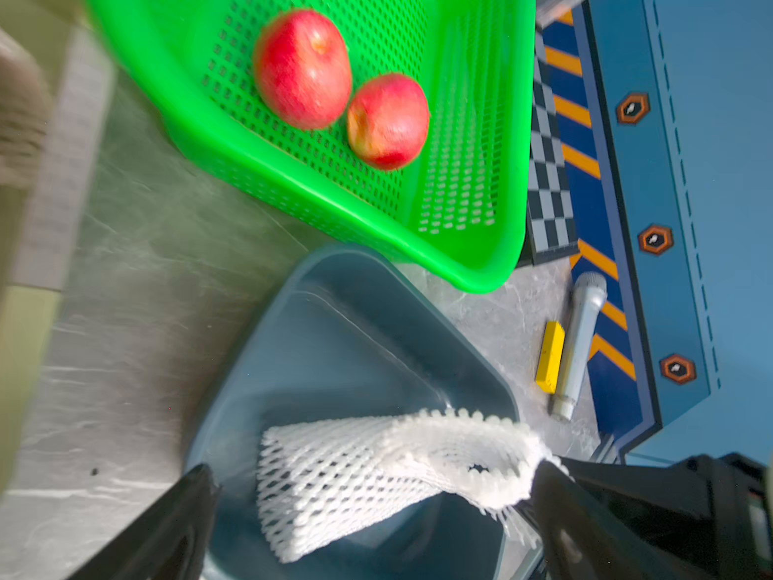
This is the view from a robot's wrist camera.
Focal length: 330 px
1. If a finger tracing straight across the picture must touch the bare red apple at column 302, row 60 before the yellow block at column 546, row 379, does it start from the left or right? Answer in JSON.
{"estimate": "left"}
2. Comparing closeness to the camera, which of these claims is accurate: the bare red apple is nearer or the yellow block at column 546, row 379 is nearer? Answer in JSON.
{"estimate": "the bare red apple is nearer"}
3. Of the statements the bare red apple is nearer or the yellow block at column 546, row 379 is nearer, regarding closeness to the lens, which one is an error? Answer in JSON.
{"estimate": "the yellow block is nearer"}
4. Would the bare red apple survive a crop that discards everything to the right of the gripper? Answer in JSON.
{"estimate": "yes"}
